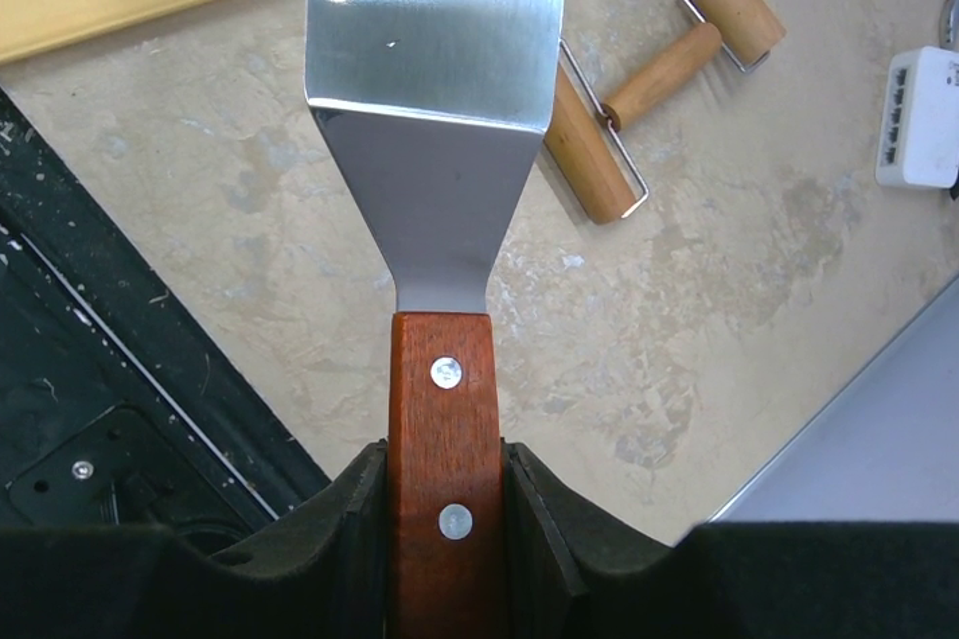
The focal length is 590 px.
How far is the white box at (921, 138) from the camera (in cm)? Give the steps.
Physical span ≈ 10.6 cm
Edges: (915, 188), (934, 48)
Apparent span = √((934 - 915)² + (188 - 48)²) = 141 px
Distance from the camera = focal length × physical span / apparent span = 590 × 10.6 / 141 = 44.4 cm
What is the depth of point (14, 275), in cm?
27.3
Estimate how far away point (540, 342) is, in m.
0.385
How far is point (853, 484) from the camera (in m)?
0.479
